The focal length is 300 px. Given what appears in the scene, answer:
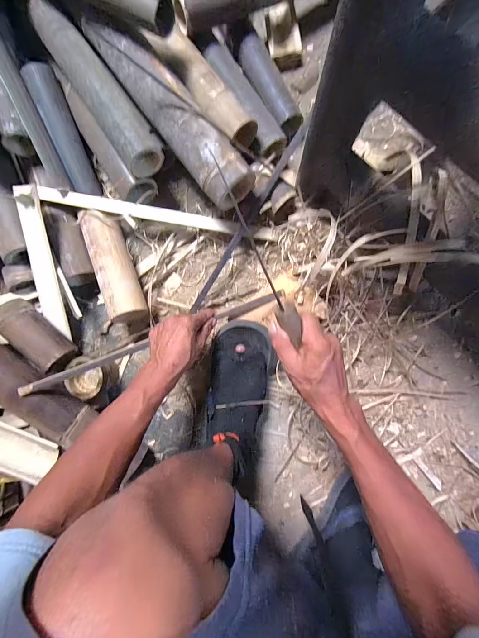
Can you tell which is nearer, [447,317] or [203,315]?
[203,315]

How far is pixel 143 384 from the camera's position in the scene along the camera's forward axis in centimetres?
42.6

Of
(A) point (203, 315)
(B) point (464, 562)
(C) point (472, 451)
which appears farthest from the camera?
(C) point (472, 451)

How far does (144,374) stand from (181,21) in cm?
63.7

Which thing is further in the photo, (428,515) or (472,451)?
(472,451)

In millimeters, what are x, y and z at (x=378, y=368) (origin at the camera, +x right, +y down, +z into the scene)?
(273, 97, 586)

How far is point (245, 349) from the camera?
21.36 inches

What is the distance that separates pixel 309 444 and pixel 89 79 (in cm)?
77.6

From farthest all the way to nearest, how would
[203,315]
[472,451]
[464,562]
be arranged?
[472,451]
[203,315]
[464,562]

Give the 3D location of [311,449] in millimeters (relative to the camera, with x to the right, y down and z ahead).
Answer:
(140, 256, 582)

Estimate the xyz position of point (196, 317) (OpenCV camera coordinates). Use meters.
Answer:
(-0.071, -0.003, 0.495)

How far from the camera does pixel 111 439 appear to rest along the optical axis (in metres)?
0.370

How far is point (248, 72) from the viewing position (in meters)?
0.595

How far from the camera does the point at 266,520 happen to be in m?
0.568

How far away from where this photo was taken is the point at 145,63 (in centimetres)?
49.8

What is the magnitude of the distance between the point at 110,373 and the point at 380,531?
0.493 m

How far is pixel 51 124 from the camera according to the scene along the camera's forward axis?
56.8 cm

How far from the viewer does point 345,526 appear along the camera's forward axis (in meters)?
0.503

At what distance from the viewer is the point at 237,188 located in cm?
55.1

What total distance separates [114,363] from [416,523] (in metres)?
0.529

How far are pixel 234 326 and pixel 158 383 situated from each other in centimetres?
18.0

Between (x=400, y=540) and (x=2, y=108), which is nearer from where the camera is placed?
(x=400, y=540)

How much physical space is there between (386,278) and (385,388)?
21.2 centimetres
